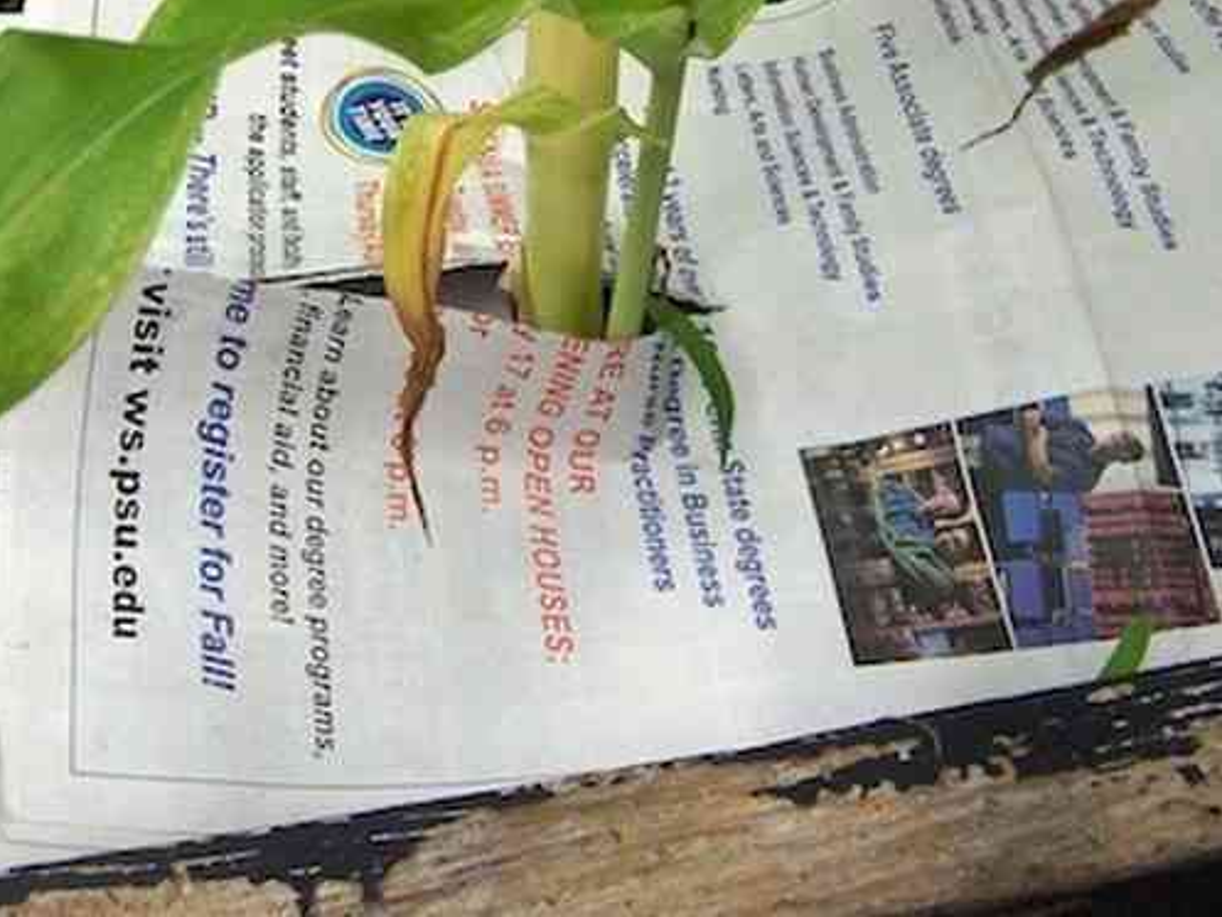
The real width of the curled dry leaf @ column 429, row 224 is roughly 20 millimeters.
